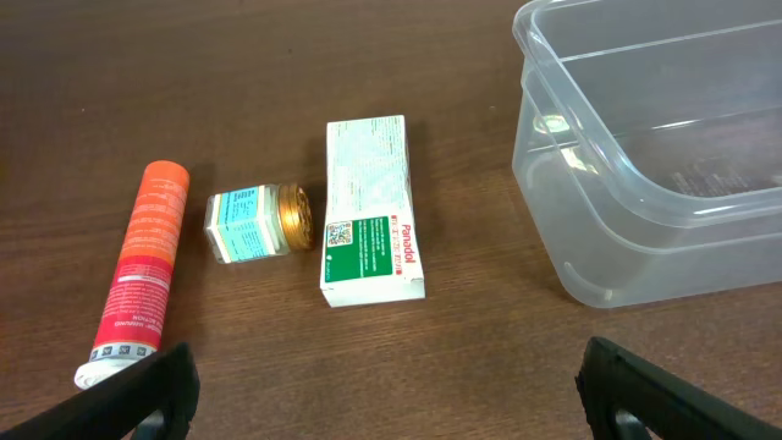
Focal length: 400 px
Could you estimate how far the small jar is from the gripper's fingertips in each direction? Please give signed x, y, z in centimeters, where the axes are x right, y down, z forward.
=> (-7.0, -3.5, 11.7)
